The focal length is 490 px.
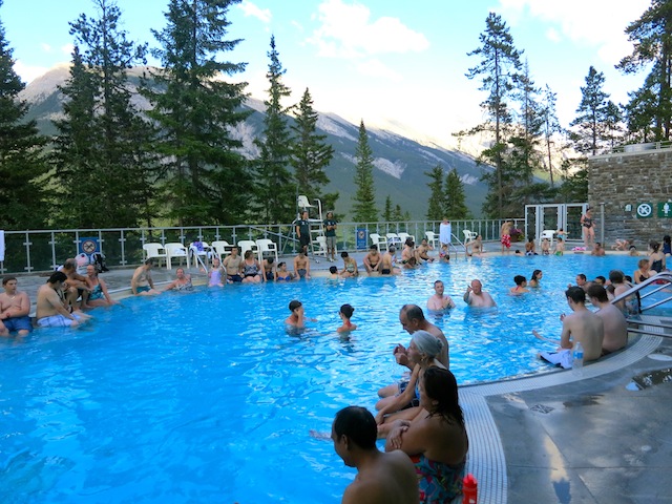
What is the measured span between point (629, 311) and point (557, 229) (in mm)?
20277

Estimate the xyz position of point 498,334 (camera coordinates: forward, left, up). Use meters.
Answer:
(8.32, -2.76, -1.40)

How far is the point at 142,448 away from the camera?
4371 mm

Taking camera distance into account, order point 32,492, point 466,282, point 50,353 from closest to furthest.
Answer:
point 32,492
point 50,353
point 466,282

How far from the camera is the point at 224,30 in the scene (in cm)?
2684

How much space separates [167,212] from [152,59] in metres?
8.99

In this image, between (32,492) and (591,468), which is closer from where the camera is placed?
(591,468)

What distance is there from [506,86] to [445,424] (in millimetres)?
40513

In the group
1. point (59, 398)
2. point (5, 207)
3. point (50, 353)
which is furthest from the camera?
point (5, 207)

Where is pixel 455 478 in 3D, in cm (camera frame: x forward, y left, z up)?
(284, -69, -131)

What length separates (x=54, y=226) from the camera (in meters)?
25.8

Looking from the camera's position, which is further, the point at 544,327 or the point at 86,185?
the point at 86,185

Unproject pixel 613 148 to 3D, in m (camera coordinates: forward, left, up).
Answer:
(26.84, -15.23, 5.67)

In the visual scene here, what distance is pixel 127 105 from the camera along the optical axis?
3088 centimetres

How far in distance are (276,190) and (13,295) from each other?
2487cm

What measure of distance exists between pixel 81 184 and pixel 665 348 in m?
27.7

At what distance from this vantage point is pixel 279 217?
33.2m

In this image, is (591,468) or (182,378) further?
(182,378)

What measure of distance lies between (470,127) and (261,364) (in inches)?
1467

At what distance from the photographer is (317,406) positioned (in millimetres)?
5262

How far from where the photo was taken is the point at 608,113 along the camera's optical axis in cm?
4272

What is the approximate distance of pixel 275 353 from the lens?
7.38 meters

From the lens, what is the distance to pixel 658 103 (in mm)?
33281
